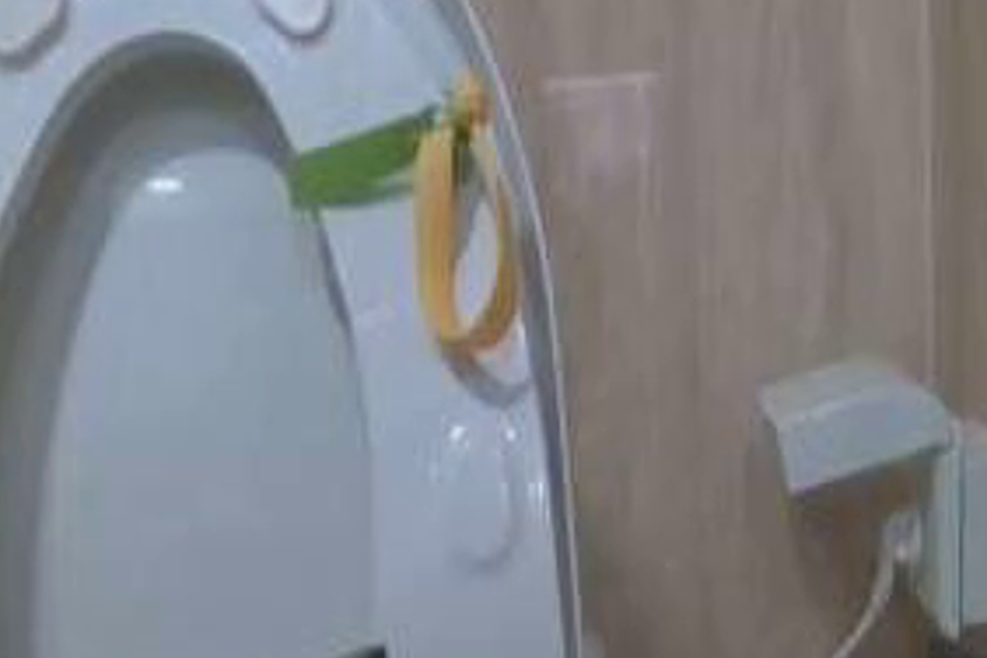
Can I get the width of the yellow strip?
45 millimetres
How far is it from the yellow strip @ [463, 124] over to the toilet bowl @ [99, 439]?
226 millimetres
Estimate depth: the yellow strip.
519 millimetres
